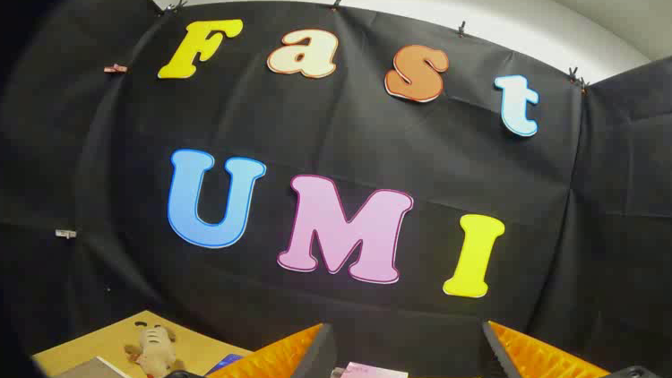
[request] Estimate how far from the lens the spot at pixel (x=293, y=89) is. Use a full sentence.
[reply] From where the picture was taken, the spot at pixel (x=293, y=89) is about 940 millimeters away.
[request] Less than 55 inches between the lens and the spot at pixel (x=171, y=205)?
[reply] yes
